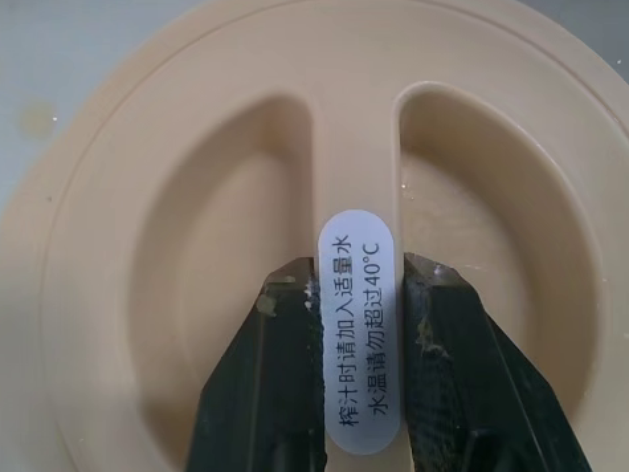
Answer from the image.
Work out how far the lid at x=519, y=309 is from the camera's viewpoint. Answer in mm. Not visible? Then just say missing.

The lid at x=519, y=309 sits about 110 mm away.

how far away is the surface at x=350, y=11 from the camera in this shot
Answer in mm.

Depth: 109 mm.

